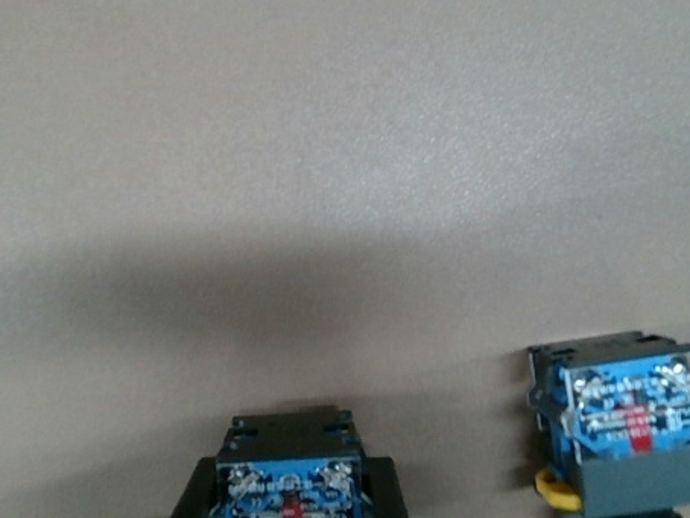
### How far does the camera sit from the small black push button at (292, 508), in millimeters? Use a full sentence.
The camera sees the small black push button at (292, 508) at a depth of 133mm.

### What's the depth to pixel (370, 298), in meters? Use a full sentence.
Pixel (370, 298) has a depth from the camera of 0.16m.

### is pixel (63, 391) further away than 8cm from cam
yep

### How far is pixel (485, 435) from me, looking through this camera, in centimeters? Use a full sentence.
The distance from the camera to pixel (485, 435) is 17cm.

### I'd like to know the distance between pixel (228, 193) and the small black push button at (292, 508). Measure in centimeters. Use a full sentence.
The straight-line distance between pixel (228, 193) and the small black push button at (292, 508) is 8cm.

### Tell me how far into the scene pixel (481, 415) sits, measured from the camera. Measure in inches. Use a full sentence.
From the viewpoint of this photo, pixel (481, 415) is 7in away.

